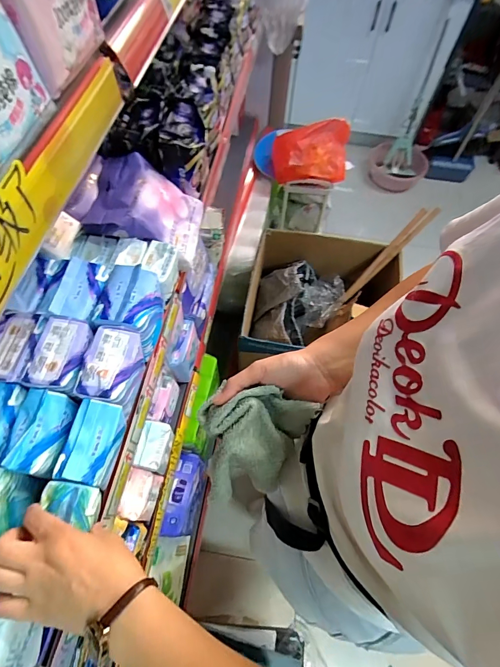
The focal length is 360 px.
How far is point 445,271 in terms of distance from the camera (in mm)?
275

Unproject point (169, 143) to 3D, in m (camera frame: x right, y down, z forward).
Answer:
(-0.138, -0.325, 0.613)

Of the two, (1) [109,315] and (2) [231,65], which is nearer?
(1) [109,315]

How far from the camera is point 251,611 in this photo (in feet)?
3.941

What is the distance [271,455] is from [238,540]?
104.0 centimetres

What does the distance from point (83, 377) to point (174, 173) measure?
417mm

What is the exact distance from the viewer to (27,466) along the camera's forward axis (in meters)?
0.403

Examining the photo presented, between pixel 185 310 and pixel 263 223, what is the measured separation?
0.620 m

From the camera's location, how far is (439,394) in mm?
237

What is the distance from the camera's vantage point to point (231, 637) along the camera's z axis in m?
0.831

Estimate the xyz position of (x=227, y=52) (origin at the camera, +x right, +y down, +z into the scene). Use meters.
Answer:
(-0.051, -0.645, 0.821)

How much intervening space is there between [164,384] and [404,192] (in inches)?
76.92

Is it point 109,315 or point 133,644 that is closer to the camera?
point 133,644

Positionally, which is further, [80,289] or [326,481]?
[80,289]

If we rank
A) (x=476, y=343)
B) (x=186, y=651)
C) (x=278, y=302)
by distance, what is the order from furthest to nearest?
(x=278, y=302) > (x=186, y=651) > (x=476, y=343)

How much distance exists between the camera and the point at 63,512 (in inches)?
14.75

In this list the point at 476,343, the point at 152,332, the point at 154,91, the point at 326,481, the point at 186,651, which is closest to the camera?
the point at 476,343

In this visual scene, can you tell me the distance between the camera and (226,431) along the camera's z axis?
0.384m

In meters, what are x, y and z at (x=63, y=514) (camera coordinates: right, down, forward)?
(-0.195, 0.190, 0.374)

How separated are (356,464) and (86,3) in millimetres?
421

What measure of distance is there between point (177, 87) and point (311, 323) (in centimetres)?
83.2

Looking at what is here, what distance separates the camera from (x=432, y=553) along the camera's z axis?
0.642ft

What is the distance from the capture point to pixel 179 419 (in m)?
0.908
